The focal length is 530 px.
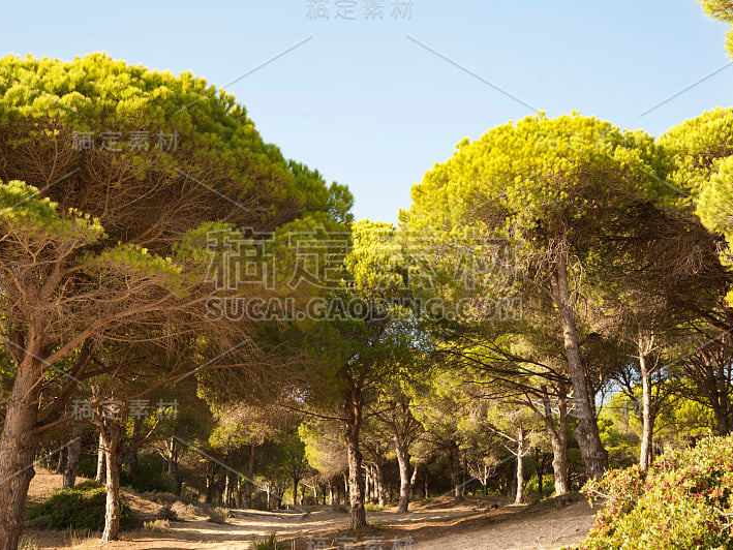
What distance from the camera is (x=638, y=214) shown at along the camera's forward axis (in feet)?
38.7

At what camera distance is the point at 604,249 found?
12.7m

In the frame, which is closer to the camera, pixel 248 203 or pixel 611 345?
pixel 248 203

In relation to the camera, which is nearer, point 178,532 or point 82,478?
point 178,532

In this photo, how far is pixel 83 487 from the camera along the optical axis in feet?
54.1

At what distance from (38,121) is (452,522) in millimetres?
13505

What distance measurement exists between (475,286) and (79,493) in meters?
13.0

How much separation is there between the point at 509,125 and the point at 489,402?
14.0 metres

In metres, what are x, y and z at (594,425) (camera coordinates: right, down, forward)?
(4.78, 3.15, 11.23)

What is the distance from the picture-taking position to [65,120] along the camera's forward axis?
24.0 feet

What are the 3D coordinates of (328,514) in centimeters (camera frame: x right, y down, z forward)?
(-199, 1248, 2784)

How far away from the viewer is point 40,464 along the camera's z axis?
28.5 m

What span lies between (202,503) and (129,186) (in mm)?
25617

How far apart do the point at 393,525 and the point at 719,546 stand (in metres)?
10.9

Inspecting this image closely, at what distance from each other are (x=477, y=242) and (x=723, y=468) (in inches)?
256

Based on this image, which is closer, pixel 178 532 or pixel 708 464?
pixel 708 464

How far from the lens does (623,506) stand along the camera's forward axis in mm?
6198

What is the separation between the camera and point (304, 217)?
8769 millimetres

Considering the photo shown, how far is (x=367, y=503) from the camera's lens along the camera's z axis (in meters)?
35.4

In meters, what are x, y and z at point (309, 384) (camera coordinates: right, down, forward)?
(-1.23, 2.35, 11.50)

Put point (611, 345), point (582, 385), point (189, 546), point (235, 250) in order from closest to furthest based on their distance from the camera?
point (235, 250) → point (582, 385) → point (189, 546) → point (611, 345)

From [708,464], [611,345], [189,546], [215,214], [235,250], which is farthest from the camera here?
[611,345]

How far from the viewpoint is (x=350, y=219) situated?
34.0 feet
